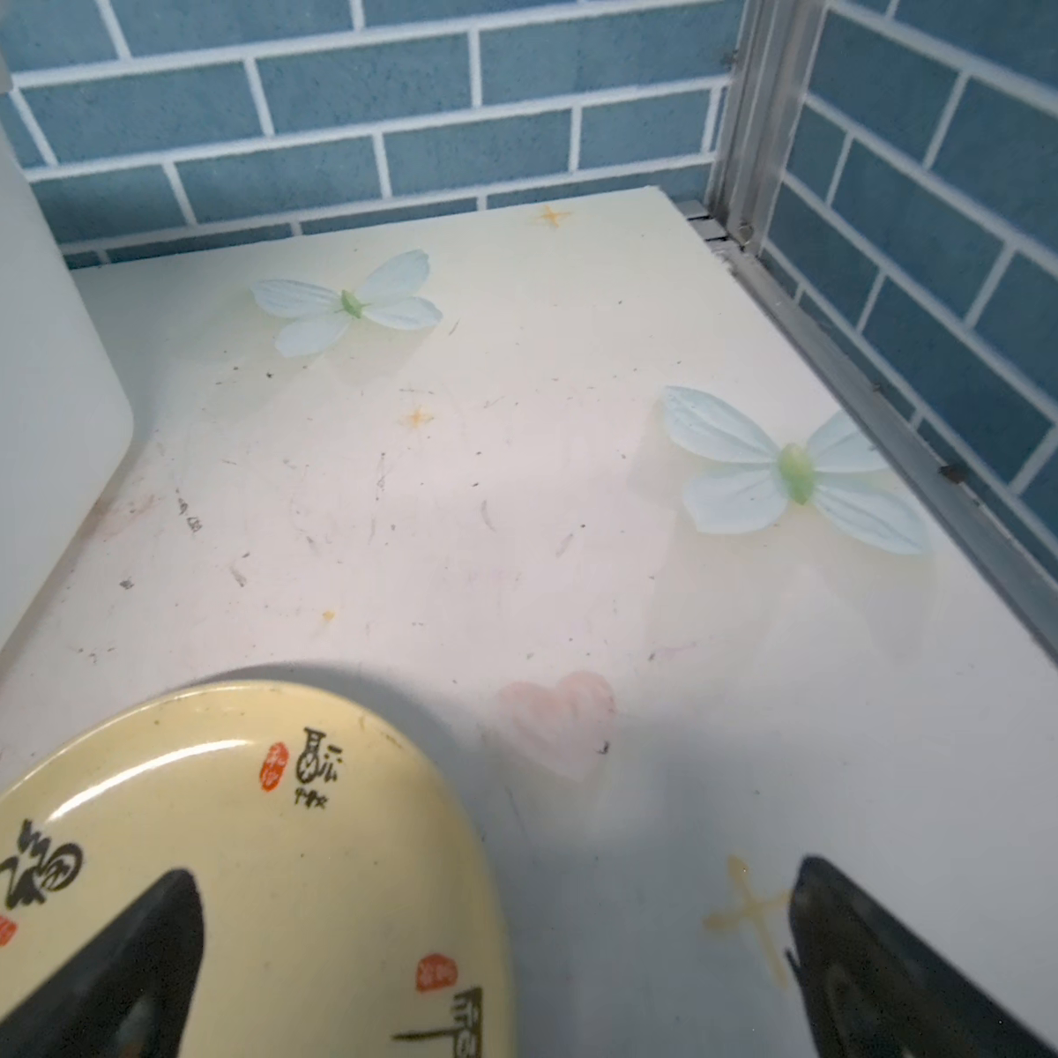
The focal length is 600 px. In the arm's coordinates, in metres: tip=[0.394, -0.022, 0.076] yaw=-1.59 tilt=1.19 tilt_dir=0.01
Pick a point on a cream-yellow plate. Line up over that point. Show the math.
Cream-yellow plate: at (262, 787)
Spot straight below the gripper: (495, 957)
Error right in the image ≈ -0.066 m
Error up in the image ≈ 0.042 m
Image right, in the arm's axes = (cos(yaw), sin(yaw)) = (cos(-1.59), sin(-1.59)) = (-0.019, -1.000)
Image up, in the arm's axes = (-sin(yaw), cos(yaw)) = (1.000, -0.019)
Move = error right × image right + error up × image up = -0.066 × (-0.019, -1.000) + 0.042 × (1.000, -0.019) = (0.043, 0.065) m
New position = tip + move = (0.394, -0.022) + (0.043, 0.065) = (0.437, 0.043) m
Distance to move = √(0.043² + 0.065²) = 0.078 m
Already lined up (within 0.02 m)? 0.078 ≥ 0.02, so no
